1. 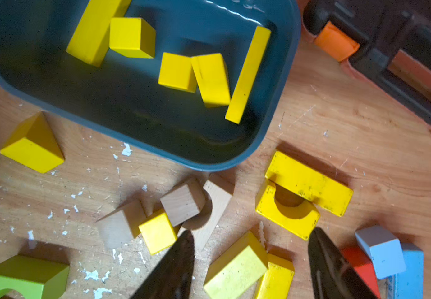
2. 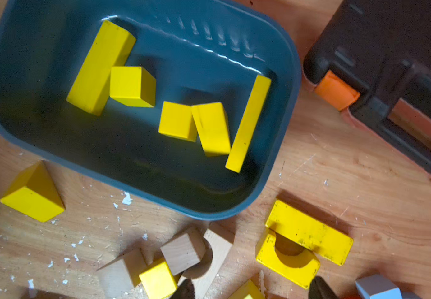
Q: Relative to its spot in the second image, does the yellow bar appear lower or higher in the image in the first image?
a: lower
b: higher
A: b: higher
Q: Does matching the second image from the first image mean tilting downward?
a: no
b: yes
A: a: no
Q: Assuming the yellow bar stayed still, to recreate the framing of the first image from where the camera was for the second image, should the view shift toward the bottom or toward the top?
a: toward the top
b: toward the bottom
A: b: toward the bottom
